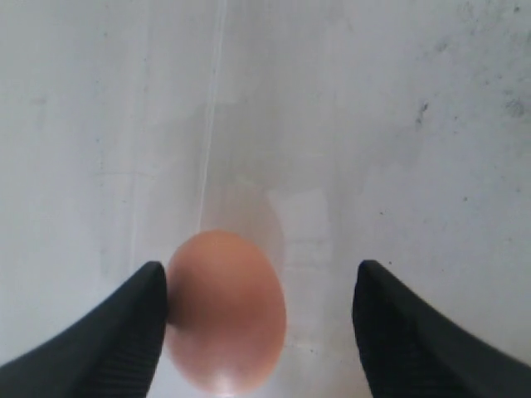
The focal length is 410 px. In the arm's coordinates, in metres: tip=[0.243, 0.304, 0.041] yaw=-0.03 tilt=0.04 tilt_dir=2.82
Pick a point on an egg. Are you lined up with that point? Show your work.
Egg: pixel (226, 310)
Where the gripper would land: (263, 272)
Error right in the picture ~ -0.010 m
Error up in the picture ~ -0.006 m
Picture right, in the arm's axes = (cos(yaw), sin(yaw)) = (cos(-0.03), sin(-0.03)) = (1.000, -0.030)
Picture up, in the arm's axes = (-sin(yaw), cos(yaw)) = (0.030, 1.000)
Move = error right * picture right + error up * picture up = -0.010 * (1.000, -0.030) + (-0.006) * (0.030, 1.000) = (-0.010, -0.006) m
New position = tip + move = (0.243, 0.304) + (-0.010, -0.006) = (0.233, 0.298) m
Distance to move = sqrt((-0.010)**2 + (-0.006)**2) = 0.012 m
Lined up (within 0.02 m)? 0.012 < 0.02, so yes
